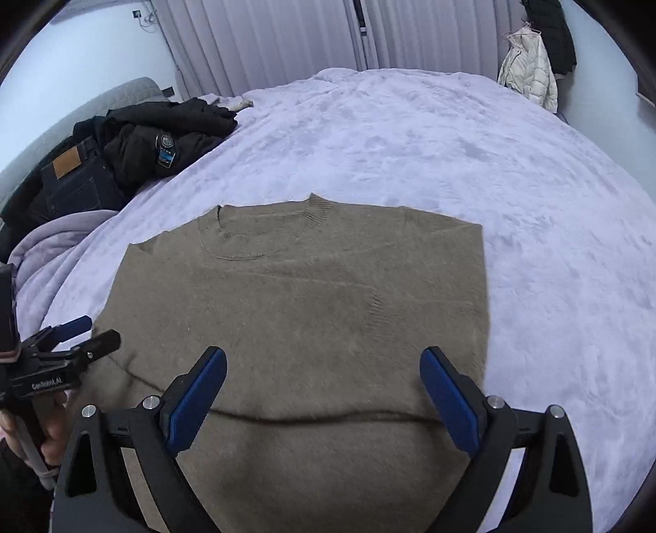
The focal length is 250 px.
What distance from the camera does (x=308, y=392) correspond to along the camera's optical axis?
0.148 meters

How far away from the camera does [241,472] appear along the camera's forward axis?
12.1 cm

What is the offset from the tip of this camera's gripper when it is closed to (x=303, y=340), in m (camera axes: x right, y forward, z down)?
(-0.013, 0.042, 0.006)

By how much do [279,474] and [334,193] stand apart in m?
0.286

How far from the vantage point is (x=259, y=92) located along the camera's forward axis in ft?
3.309

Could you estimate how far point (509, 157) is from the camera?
26.1 cm

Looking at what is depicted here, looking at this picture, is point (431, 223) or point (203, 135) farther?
point (203, 135)

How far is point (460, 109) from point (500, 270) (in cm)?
48.0

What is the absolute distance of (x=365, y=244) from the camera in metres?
0.219

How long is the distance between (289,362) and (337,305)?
5.4 cm

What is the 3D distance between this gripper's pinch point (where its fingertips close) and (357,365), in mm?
38

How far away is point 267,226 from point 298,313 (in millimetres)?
127

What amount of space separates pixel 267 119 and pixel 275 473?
76.9 cm

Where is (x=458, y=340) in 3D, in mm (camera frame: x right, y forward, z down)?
(92, 148, 41)

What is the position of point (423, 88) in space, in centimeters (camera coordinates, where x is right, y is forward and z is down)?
(30.3, 54.5, -56.8)

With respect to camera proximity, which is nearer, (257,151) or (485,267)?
(485,267)

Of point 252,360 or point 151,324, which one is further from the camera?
point 151,324

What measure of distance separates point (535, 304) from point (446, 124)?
38.3 centimetres

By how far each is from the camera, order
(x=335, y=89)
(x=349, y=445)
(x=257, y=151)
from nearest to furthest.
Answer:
1. (x=349, y=445)
2. (x=257, y=151)
3. (x=335, y=89)

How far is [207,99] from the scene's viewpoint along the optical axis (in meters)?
0.962

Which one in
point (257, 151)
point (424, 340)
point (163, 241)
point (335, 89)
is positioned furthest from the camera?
point (335, 89)

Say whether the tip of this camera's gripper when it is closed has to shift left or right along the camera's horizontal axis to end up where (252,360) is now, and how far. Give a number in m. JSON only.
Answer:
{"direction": "left", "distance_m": 0.050}

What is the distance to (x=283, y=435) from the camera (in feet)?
0.442

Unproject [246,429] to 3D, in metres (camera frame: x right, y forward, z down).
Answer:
(-0.050, 0.142, 0.100)

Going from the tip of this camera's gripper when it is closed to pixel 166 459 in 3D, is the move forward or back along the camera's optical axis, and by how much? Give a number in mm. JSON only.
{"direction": "back", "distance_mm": 86}

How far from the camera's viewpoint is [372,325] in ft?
0.554

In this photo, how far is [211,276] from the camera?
240 mm
